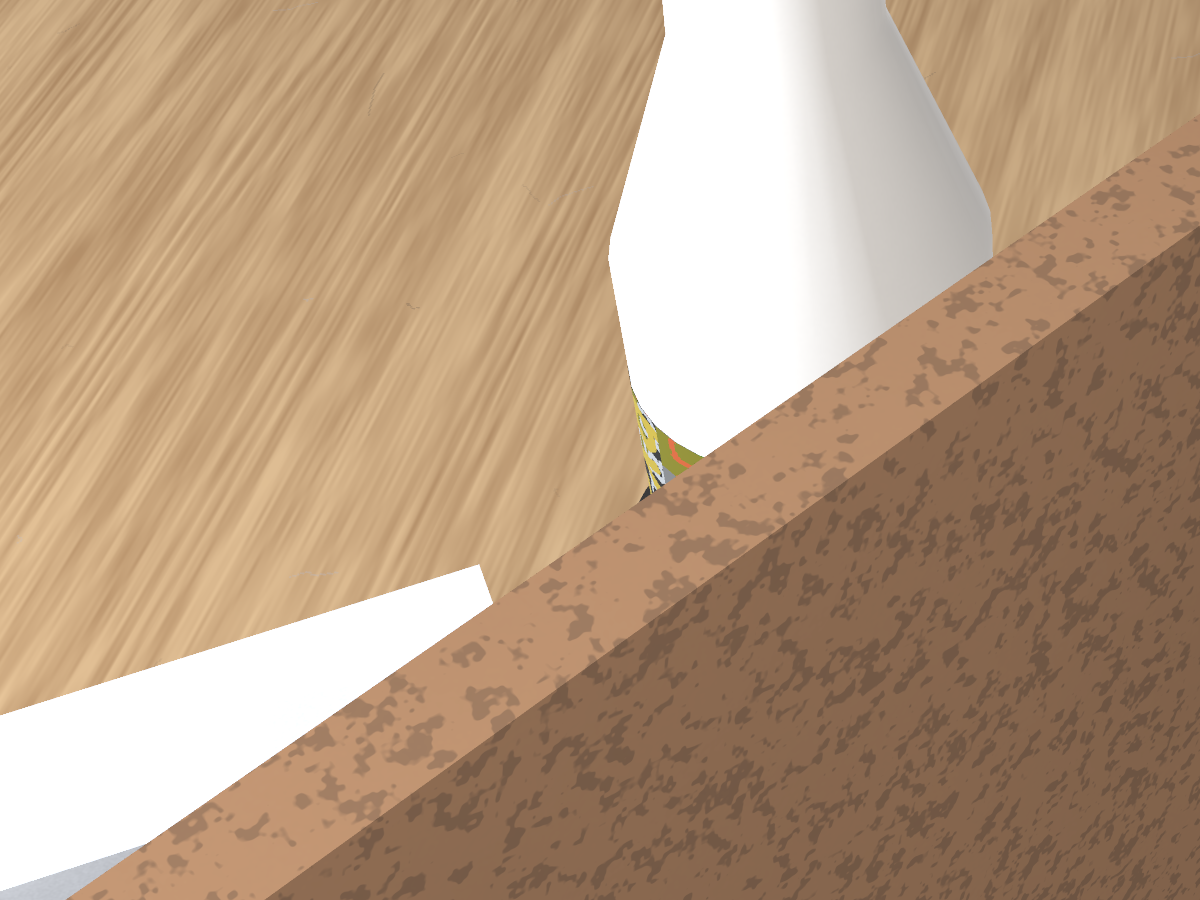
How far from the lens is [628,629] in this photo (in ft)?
0.611

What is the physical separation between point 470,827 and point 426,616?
26.4 cm

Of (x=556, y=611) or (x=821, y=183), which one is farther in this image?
(x=821, y=183)

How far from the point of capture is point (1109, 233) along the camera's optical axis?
0.700 ft

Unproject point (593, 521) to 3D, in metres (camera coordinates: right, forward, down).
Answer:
(-0.001, 0.504, 0.016)

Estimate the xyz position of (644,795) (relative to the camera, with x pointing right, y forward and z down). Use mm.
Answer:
(4, 199, 31)

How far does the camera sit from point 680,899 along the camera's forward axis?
8.35 inches

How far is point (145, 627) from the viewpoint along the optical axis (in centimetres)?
50.1

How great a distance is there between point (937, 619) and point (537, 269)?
0.363 meters

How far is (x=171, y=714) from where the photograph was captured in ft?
1.439

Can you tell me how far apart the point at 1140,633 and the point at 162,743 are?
0.239 meters

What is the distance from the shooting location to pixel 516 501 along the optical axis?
51.2 centimetres

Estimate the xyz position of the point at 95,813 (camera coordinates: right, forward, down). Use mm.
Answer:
(-96, 423, 69)

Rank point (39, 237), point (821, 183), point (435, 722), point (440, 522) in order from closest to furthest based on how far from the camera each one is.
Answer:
1. point (435, 722)
2. point (821, 183)
3. point (440, 522)
4. point (39, 237)

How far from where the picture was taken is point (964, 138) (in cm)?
58.4

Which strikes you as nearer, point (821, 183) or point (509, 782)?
point (509, 782)

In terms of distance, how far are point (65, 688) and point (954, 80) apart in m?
0.286

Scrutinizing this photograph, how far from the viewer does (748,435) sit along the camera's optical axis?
0.659 ft

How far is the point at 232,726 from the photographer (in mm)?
434

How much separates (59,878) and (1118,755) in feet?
0.751

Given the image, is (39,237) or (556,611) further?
(39,237)

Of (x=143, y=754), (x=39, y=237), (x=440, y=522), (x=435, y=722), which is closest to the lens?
(x=435, y=722)

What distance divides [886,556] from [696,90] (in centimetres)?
12.7
